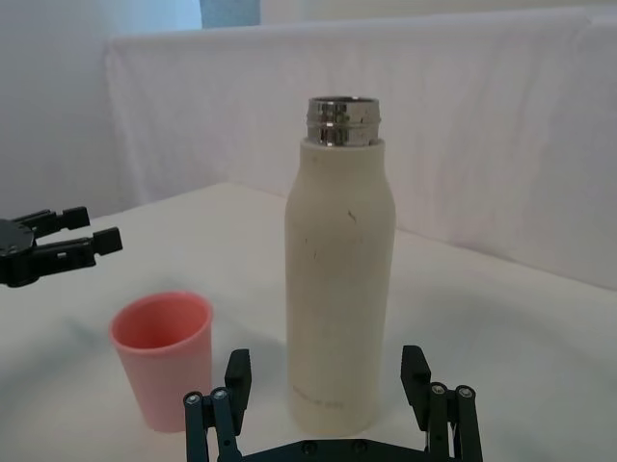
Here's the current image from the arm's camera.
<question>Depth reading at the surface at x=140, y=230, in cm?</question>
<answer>About 60.4 cm from the camera.</answer>
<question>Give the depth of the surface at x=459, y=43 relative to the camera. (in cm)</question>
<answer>Approximately 45.7 cm.</answer>
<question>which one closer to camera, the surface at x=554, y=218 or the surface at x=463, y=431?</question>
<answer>Closer: the surface at x=463, y=431</answer>
